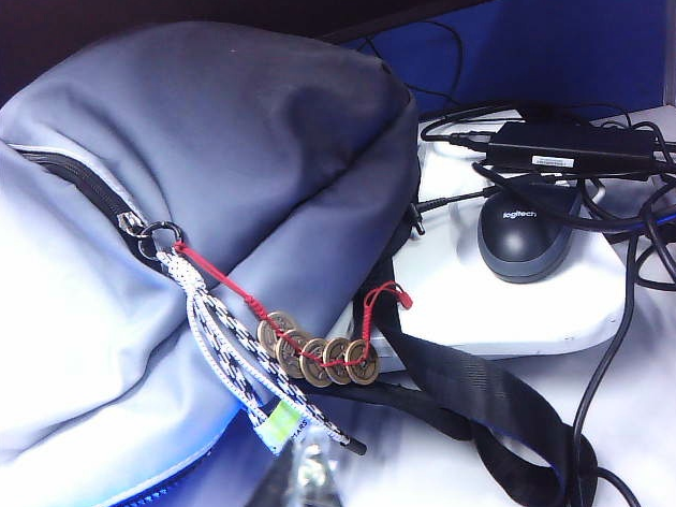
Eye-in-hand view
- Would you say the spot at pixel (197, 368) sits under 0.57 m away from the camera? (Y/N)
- Y
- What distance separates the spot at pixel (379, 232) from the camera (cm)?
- 29.2 cm
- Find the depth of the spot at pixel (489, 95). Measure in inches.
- 25.8 in
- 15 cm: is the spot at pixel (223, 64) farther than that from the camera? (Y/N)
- Y
